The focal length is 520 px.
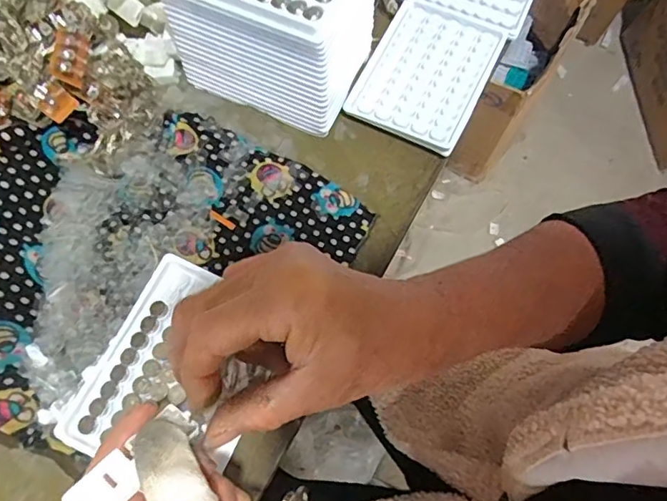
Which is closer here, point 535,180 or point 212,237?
point 212,237

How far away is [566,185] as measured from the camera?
1193 mm

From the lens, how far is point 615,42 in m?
1.313

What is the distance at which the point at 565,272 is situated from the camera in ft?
0.921

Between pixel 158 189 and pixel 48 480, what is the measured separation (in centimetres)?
21.6

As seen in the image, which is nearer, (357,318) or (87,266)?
(357,318)

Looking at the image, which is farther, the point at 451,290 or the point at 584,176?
the point at 584,176

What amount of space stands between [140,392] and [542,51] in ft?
3.723

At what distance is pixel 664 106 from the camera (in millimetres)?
1143

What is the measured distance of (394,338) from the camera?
0.736 ft

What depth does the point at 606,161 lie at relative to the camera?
1226mm

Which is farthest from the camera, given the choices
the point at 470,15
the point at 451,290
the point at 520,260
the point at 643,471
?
the point at 470,15

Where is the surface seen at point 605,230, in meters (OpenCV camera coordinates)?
(0.164, -0.012, 0.313)

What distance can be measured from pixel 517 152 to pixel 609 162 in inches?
8.51

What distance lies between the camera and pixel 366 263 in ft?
1.287

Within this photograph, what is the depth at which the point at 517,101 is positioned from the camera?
0.937 m

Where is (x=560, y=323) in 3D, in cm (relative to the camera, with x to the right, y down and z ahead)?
(12.4, 4.0, 28.0)

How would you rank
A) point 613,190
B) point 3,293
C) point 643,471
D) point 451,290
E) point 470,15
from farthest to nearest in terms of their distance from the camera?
point 613,190
point 470,15
point 3,293
point 451,290
point 643,471

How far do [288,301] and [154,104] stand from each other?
30.0 cm

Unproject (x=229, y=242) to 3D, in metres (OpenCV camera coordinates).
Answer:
(-0.079, -0.005, 0.398)

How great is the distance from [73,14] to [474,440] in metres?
0.456

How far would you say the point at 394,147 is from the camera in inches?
16.94

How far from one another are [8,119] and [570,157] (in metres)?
1.169
